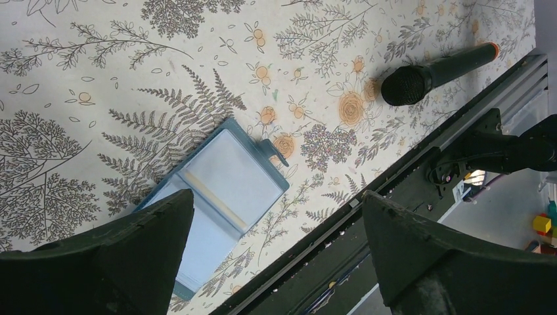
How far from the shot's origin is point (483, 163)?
1.462 ft

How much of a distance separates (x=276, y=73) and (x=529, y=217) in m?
0.750

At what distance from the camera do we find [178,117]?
0.255 meters

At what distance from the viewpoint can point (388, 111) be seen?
38.5cm

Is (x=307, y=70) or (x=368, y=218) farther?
(x=307, y=70)

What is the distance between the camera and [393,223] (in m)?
0.107

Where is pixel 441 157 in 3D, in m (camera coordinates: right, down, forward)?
(0.257, -0.005, 0.447)

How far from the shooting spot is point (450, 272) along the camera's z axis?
72mm

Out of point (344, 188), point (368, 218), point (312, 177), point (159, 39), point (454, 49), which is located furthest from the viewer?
point (454, 49)

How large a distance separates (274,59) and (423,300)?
25.8 centimetres

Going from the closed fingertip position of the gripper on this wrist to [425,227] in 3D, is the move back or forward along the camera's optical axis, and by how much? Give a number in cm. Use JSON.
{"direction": "back", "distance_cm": 5.6}

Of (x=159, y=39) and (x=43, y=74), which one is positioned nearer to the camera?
(x=43, y=74)

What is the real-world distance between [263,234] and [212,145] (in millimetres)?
121

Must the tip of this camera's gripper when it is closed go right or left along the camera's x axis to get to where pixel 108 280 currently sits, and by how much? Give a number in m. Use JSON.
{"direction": "left", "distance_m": 0.044}

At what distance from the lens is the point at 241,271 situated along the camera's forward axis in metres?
0.312

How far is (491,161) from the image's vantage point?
43.2 cm

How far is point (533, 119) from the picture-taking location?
0.600m

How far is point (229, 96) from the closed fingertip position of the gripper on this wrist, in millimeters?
157

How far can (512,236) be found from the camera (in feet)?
2.119

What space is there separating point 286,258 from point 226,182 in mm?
132

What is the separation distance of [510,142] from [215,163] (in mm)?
429

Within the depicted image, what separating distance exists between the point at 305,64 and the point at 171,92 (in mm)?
145

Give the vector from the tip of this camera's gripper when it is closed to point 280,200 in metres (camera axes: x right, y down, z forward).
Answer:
(0.003, 0.027, 0.173)

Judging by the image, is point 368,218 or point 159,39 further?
point 159,39

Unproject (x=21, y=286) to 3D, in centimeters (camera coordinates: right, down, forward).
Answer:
(-4.8, 2.3, 5.2)

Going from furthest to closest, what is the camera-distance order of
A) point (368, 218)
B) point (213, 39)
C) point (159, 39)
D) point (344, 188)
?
point (344, 188) → point (213, 39) → point (159, 39) → point (368, 218)

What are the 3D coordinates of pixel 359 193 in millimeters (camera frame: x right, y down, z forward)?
(109, 46, 386)
